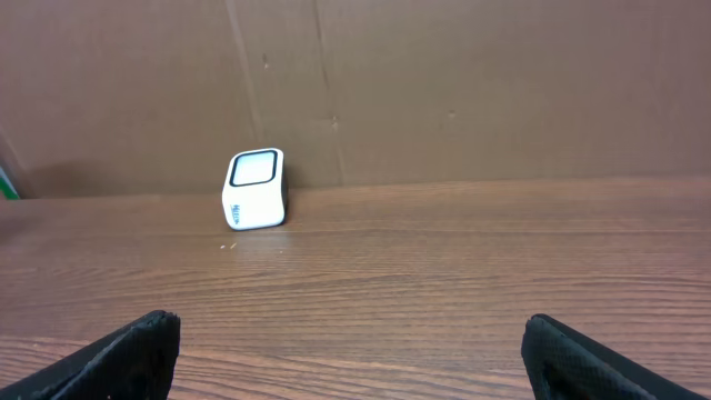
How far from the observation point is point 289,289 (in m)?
0.408

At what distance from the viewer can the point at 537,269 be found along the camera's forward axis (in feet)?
1.256

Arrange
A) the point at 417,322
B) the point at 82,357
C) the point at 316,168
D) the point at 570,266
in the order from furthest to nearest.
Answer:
1. the point at 316,168
2. the point at 570,266
3. the point at 417,322
4. the point at 82,357

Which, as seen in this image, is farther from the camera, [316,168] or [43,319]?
[316,168]

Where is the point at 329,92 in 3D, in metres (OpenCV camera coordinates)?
(-0.038, -0.174, 0.592)

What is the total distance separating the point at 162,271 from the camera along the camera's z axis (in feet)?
1.564

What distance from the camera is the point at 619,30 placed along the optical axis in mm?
472

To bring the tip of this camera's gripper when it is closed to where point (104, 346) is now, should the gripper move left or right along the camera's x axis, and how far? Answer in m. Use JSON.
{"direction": "left", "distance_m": 0.049}

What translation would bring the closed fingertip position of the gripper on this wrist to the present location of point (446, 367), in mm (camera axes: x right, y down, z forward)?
(76, 102, 196)

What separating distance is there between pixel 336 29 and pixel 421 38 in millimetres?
130

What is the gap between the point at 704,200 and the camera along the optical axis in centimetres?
46.1

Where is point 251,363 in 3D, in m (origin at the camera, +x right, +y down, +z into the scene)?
(-0.090, 0.148, 0.320)

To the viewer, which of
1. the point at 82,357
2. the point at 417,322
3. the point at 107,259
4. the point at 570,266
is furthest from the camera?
the point at 107,259

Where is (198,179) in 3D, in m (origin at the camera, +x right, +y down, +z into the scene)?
(-0.312, -0.039, 0.729)

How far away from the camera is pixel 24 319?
1.379 feet

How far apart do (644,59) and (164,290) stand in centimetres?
69.1

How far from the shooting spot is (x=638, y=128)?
0.516 m

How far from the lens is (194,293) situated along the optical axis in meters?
0.422

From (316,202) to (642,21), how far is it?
51.7 centimetres

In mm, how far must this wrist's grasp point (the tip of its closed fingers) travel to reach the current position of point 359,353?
242

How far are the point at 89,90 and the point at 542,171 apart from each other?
33.43 inches

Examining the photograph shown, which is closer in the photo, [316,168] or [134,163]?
[316,168]

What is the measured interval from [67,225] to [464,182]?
0.724 metres

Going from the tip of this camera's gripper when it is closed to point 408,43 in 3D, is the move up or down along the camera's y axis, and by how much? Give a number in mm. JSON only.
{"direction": "up", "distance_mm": 265}

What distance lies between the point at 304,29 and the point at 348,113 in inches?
5.73

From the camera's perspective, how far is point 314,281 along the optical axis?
1.361 ft

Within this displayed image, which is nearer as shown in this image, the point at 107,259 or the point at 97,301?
the point at 97,301
